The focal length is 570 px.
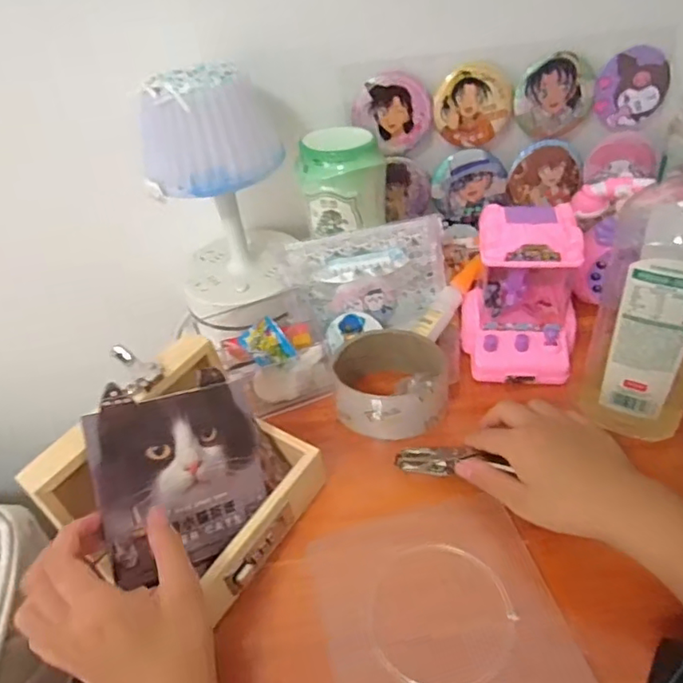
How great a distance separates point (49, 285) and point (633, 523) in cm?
78.9

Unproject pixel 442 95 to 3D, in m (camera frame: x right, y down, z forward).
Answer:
(0.092, -0.223, 0.521)

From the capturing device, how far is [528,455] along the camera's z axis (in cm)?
37.5

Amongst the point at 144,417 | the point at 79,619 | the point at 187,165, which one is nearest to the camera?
the point at 79,619

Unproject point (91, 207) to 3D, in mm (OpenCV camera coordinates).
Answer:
(-364, -195, 834)

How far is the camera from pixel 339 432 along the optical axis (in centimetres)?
48.7

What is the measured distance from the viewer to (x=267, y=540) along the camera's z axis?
15.44 inches

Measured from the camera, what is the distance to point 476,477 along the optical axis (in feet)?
1.31

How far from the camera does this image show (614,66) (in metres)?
0.50

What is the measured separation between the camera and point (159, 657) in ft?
0.99

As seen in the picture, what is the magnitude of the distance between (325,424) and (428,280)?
16.6 cm

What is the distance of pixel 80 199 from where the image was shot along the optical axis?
2.698ft

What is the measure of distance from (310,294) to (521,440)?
0.776 feet

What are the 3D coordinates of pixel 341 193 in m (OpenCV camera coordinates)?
(0.000, -0.125, 0.485)

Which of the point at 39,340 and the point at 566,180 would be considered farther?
the point at 39,340

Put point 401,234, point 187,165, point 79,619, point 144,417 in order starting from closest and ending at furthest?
point 79,619, point 144,417, point 187,165, point 401,234

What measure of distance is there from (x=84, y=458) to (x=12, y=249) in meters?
0.57

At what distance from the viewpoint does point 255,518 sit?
0.38 metres

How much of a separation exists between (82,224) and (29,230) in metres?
0.07

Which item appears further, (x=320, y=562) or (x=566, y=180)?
(x=566, y=180)

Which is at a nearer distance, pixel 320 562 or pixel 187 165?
pixel 320 562

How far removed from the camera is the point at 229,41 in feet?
2.56

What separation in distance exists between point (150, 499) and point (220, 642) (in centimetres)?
10.5
